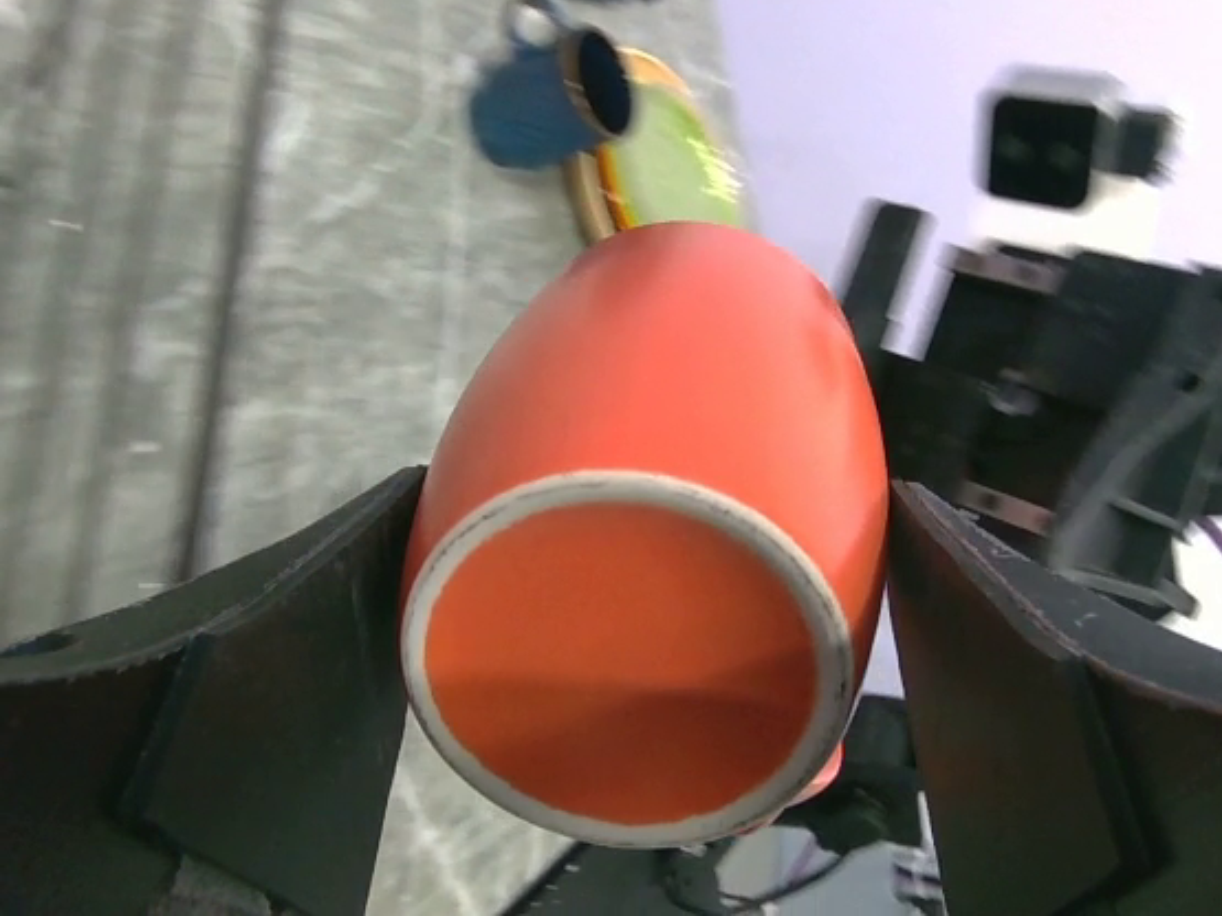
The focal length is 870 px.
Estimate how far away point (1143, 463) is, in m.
0.247
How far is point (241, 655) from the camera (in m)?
0.081
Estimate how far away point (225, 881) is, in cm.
8.1
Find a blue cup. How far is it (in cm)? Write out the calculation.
Pixel: (555, 100)
Endpoints: (524, 169), (586, 28)
Span in pixels = √((586 - 524)² + (169 - 28)²) = 154 px
Actual span ≈ 8.6 cm
Depth = focal length × actual span / span in pixels = 870 × 8.6 / 154 = 48.6 cm
